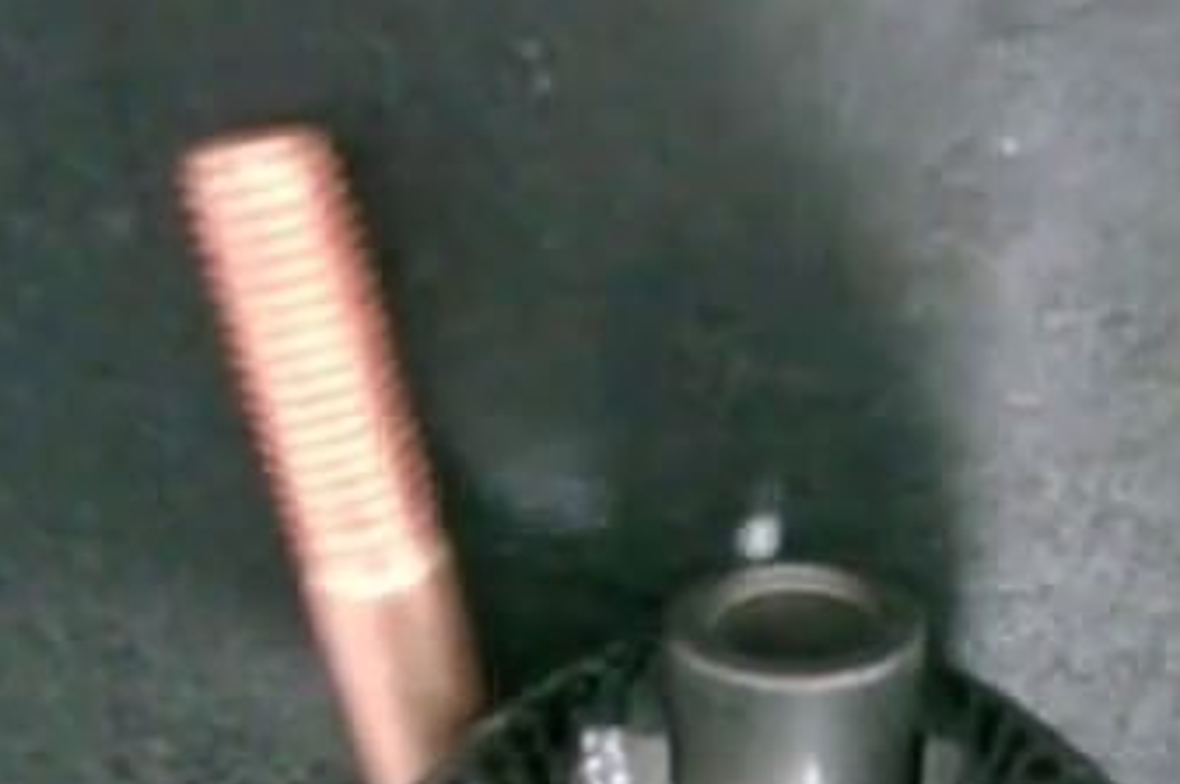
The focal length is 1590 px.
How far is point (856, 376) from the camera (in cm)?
12.7
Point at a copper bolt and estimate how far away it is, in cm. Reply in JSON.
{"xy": [264, 194], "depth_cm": 11.8}
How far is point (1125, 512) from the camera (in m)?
0.129
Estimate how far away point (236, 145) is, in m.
0.118
